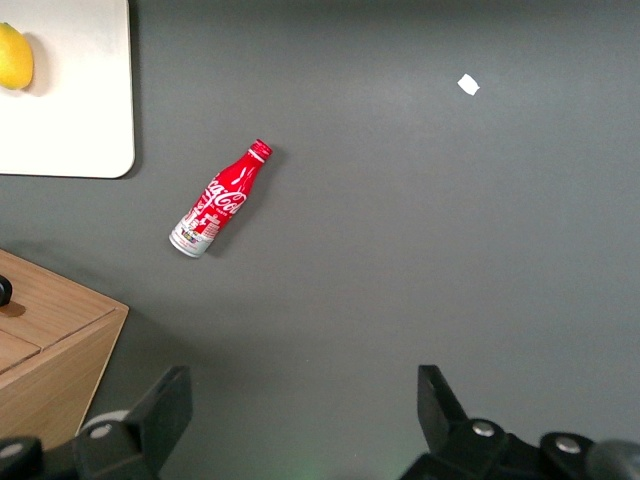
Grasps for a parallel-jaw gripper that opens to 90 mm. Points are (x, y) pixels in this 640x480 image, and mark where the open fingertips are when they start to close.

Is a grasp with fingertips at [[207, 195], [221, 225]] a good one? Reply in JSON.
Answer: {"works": false, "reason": "too_narrow"}

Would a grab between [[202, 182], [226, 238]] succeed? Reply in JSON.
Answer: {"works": true}

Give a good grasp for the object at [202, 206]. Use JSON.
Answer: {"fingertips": [[205, 181], [244, 214]]}

